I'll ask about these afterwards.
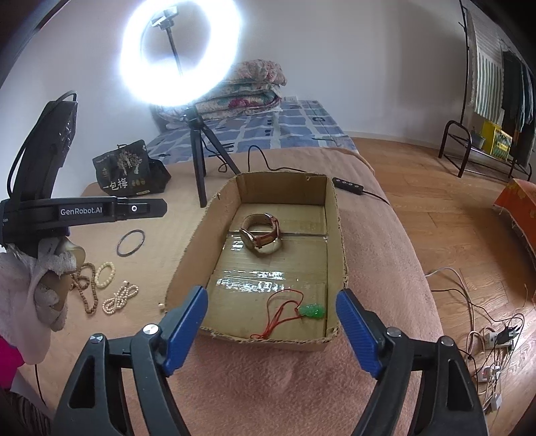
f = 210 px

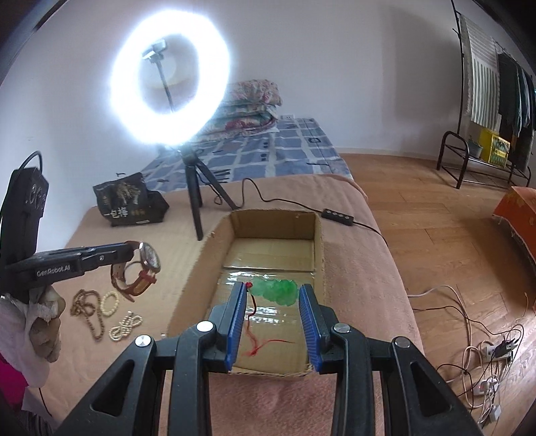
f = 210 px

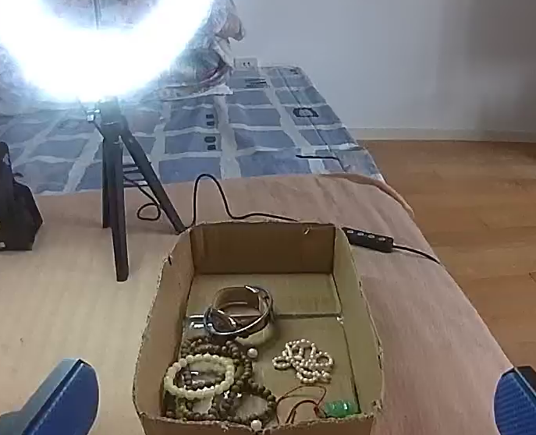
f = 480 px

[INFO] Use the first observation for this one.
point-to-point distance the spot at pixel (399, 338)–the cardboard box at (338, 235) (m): 0.171
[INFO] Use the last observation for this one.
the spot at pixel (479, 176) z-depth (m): 1.619
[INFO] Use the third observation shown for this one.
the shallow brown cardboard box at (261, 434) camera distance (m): 0.280
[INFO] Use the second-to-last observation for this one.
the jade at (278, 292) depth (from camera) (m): 0.119
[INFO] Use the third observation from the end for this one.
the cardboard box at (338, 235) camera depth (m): 0.228
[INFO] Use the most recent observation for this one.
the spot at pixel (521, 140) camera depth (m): 1.962
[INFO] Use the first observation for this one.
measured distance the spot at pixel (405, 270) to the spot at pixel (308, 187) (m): 0.206
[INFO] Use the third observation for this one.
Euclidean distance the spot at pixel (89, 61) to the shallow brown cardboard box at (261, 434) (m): 0.404
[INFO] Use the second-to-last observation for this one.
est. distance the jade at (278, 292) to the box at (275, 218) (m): 0.251
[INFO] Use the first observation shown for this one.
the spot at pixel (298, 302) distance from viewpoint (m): 0.227
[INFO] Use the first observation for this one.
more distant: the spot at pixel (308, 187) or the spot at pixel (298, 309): spot at pixel (308, 187)
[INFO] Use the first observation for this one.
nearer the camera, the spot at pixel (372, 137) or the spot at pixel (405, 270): spot at pixel (405, 270)
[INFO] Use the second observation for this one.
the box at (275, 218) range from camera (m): 0.367
